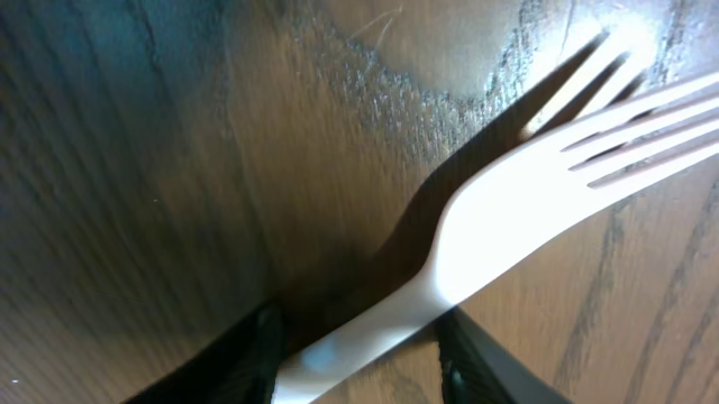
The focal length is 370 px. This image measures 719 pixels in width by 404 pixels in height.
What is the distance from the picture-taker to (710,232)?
0.260 ft

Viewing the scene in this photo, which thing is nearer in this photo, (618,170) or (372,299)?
(618,170)

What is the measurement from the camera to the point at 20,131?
0.074m

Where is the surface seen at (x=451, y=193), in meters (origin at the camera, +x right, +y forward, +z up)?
(0.020, 0.077, 0.001)

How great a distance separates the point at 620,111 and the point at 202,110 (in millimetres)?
78

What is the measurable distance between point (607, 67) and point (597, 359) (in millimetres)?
80

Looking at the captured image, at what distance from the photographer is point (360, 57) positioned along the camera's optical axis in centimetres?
6.5

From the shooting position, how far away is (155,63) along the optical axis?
0.219 feet

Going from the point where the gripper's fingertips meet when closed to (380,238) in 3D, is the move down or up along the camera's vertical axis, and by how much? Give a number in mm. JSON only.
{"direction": "up", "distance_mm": 26}

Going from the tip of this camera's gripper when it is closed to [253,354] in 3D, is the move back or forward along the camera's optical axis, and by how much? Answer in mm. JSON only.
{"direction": "back", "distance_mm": 22}

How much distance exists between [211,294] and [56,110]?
5.3 cm

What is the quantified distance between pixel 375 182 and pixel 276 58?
0.031 m

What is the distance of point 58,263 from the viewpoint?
0.300ft

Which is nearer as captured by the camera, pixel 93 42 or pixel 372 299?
pixel 93 42

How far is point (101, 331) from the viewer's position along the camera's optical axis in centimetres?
10.3

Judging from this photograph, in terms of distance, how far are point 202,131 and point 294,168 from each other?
2.0cm

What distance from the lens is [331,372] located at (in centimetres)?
9.5

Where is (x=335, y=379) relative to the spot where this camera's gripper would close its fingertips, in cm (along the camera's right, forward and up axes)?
(-0.5, 0.2, -1.3)

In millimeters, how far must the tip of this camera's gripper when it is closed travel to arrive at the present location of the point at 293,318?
17

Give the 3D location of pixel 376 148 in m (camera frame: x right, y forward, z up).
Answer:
(0.004, 0.073, 0.010)

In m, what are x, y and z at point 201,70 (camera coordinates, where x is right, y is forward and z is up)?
(-0.029, 0.067, 0.024)

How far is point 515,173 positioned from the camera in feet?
0.227

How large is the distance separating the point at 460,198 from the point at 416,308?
30 millimetres

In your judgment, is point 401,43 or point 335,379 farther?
point 335,379

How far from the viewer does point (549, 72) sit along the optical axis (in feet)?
0.211
